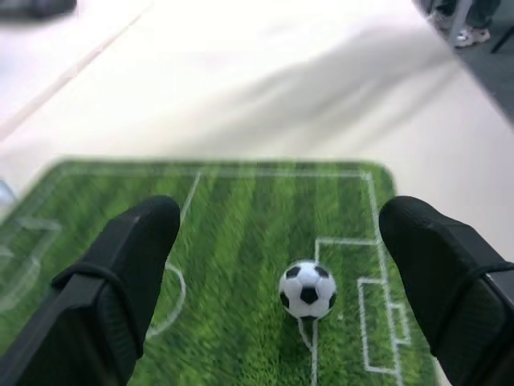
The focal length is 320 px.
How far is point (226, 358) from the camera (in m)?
0.119
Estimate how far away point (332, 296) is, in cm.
11.8
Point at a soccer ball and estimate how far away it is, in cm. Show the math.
Pixel: (307, 289)
Endpoints: (307, 260), (307, 318)
Span in pixels = 318 − 260 = 58 px
Physical span ≈ 2.1 cm
Distance = focal length × physical span / span in pixels = 320 × 2.1 / 58 = 11.6 cm
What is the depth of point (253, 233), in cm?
16.2
